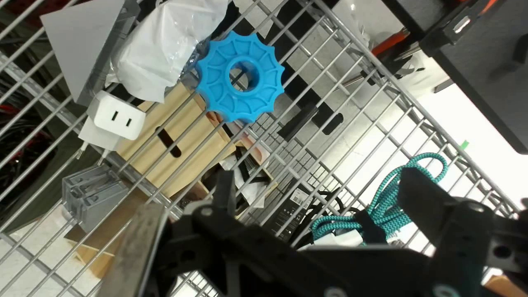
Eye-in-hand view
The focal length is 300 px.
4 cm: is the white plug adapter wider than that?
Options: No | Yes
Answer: No
